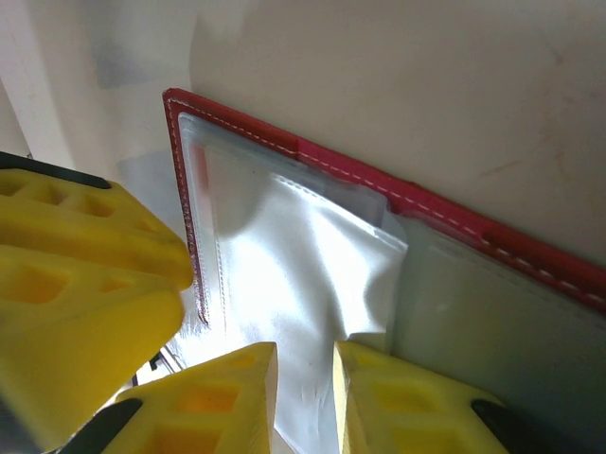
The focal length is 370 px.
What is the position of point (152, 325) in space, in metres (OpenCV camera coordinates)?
(-0.035, 0.023, 0.086)

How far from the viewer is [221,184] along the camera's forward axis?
0.107 meters

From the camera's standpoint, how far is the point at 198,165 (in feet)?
0.373

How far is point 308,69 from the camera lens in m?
0.075

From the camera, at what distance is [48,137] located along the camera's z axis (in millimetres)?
360

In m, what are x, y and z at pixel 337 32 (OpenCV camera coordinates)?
(0.007, -0.035, 0.066)

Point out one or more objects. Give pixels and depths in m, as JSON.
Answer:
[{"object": "card holder", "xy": [445, 214], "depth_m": 0.061}]

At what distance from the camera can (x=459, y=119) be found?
5.6 cm

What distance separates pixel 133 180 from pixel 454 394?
18.4cm

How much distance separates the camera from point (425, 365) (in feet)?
0.252

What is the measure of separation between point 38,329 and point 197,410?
3.3cm

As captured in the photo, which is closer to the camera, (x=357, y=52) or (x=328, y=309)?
(x=357, y=52)

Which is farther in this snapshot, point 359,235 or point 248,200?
point 248,200

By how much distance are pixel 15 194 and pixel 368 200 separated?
0.095m

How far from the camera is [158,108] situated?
5.40 inches

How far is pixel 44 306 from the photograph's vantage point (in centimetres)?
7.2
